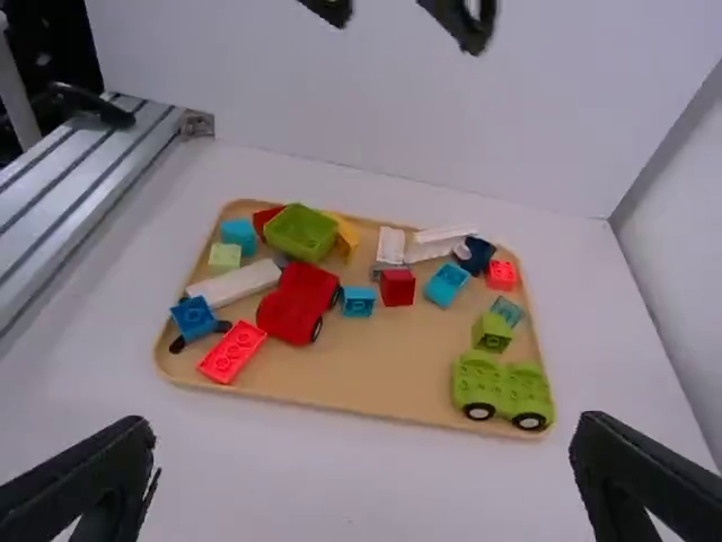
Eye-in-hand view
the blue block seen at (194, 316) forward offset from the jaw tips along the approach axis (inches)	11.0
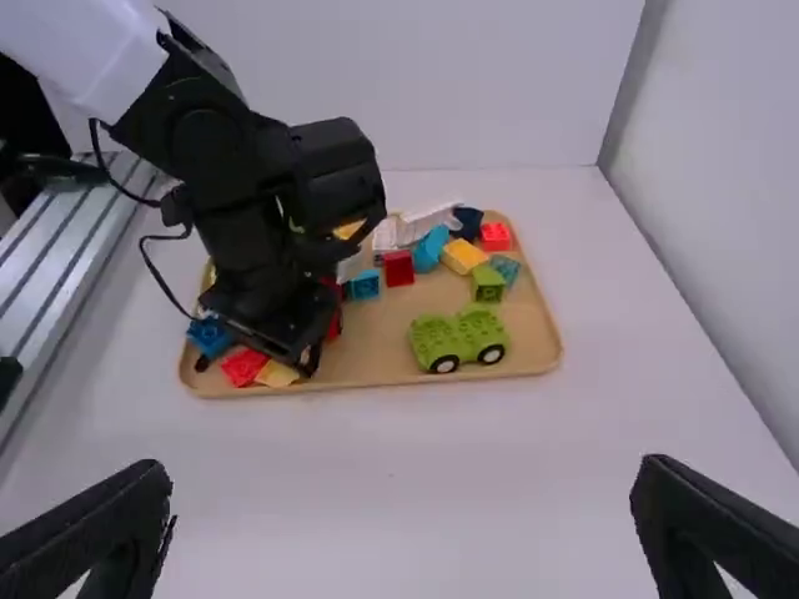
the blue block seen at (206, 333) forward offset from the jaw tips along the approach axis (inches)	13.5
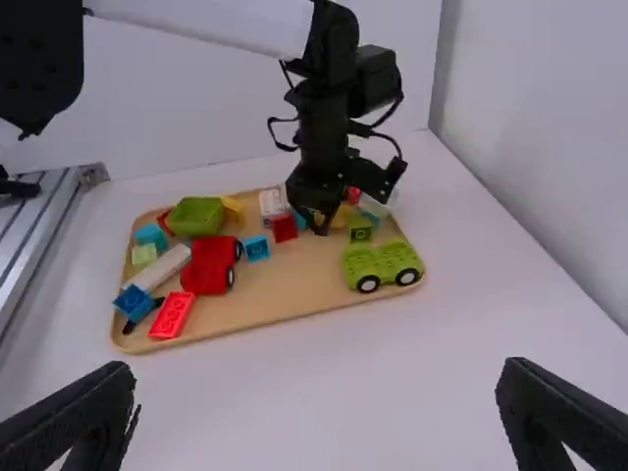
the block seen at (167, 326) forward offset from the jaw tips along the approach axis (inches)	10.8
